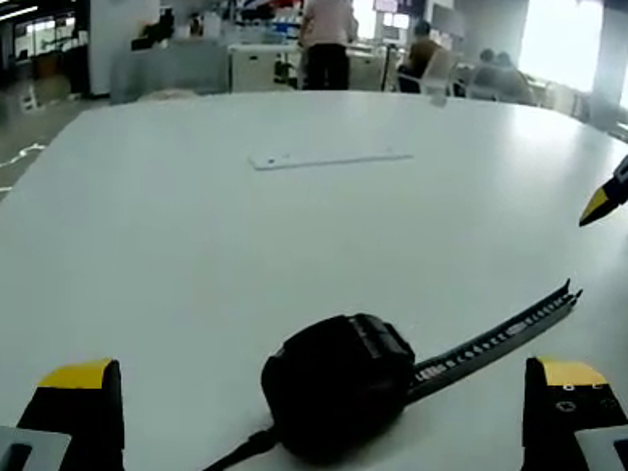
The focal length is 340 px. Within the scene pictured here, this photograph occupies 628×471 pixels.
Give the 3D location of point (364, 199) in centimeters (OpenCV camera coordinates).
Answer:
(6.8, -4.9, 46.5)

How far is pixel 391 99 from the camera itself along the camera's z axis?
1.079 metres

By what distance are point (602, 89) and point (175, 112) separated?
5.245 m

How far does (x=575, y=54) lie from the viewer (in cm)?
351.3

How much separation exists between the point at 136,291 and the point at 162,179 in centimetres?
23.9

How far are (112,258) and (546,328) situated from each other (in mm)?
444

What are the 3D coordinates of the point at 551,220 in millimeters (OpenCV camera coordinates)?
(370, -14, 446)

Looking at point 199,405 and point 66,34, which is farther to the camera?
point 66,34

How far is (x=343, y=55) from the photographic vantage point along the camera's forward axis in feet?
9.312

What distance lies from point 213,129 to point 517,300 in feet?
2.099

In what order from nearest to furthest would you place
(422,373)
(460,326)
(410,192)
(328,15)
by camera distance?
(422,373) < (460,326) < (410,192) < (328,15)

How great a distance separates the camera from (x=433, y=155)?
63.6 centimetres

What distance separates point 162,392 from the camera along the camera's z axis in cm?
21.2

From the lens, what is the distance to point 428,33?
2911 mm

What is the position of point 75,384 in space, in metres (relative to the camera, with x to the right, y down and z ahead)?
(-0.075, 0.049, 0.081)

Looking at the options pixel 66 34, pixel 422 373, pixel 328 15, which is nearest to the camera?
pixel 422 373

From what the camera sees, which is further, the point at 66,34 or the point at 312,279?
the point at 66,34

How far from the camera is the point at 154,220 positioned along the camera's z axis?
0.389 meters

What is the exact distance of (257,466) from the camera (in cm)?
17.6

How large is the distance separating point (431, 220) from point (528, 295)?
16.6cm

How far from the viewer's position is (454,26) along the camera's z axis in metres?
4.056

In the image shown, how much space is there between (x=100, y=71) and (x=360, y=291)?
583.6 cm

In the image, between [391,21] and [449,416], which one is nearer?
[449,416]
